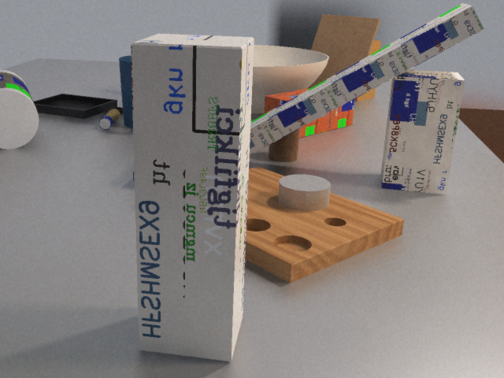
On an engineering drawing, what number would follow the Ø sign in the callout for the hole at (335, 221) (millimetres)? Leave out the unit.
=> 16
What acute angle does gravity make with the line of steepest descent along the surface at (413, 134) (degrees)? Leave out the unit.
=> 0
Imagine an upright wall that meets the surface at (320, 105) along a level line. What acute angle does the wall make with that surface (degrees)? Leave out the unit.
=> 0
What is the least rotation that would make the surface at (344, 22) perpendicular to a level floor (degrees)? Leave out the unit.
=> 23
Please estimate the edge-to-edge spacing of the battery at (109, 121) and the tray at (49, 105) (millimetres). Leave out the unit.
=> 29
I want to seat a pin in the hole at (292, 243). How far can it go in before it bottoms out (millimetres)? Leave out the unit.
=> 5
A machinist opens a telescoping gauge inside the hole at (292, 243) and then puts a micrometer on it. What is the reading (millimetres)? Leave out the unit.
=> 25
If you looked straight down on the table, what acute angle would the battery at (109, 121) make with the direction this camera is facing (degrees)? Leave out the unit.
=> 0
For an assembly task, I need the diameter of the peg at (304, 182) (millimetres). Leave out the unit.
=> 39
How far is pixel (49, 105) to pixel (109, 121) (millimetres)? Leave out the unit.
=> 155
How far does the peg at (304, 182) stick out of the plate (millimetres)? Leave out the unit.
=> 16
